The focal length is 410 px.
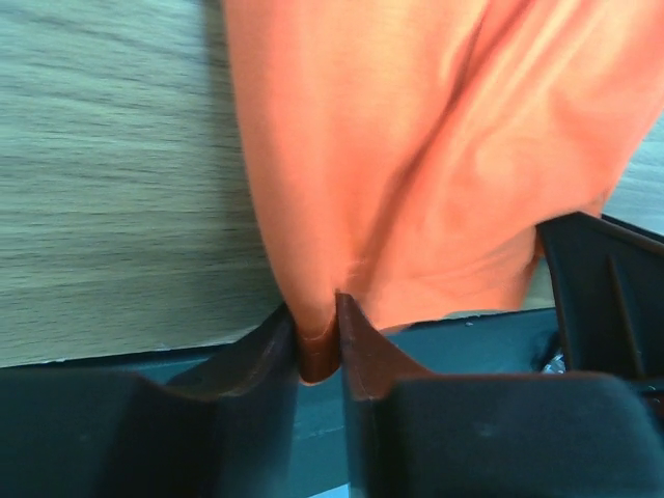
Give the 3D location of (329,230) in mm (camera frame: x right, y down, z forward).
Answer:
(-2, -7, 127)

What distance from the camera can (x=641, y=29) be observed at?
141 millimetres

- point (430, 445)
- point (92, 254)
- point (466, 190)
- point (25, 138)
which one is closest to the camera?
point (430, 445)

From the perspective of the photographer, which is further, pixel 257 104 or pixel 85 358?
pixel 85 358

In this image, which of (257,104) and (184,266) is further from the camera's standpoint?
(184,266)

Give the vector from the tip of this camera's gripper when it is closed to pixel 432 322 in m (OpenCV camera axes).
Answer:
(0.052, 0.013, 0.042)

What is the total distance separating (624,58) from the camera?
144 mm

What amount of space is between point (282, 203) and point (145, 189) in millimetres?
35

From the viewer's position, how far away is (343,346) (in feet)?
0.315

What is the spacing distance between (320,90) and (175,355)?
9.8cm

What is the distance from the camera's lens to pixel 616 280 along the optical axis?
15.2cm

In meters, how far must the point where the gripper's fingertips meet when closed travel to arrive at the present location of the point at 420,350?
0.078

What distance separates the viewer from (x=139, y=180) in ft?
0.332

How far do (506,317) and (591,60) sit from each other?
0.435 feet

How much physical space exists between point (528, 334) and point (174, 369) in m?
0.203

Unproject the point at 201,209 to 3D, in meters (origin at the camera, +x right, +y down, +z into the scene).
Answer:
(-0.037, -0.012, 0.113)

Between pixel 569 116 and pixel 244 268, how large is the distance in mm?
128

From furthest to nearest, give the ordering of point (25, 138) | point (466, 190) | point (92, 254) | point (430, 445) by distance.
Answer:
point (466, 190) > point (92, 254) > point (25, 138) > point (430, 445)

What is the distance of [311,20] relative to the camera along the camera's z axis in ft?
0.303

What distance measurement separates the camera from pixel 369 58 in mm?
105

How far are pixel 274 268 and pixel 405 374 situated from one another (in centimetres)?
5.9

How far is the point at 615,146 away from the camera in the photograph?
162 mm

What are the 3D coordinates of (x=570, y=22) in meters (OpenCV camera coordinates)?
(0.073, -0.072, 0.125)

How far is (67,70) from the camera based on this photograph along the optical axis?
83mm

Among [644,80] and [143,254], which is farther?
[644,80]

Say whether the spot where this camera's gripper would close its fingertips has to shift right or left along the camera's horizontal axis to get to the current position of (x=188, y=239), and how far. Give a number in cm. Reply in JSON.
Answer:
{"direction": "left", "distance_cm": 3.5}

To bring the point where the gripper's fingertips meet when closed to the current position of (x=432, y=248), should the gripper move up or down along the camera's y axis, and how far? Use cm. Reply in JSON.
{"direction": "up", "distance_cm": 2.1}
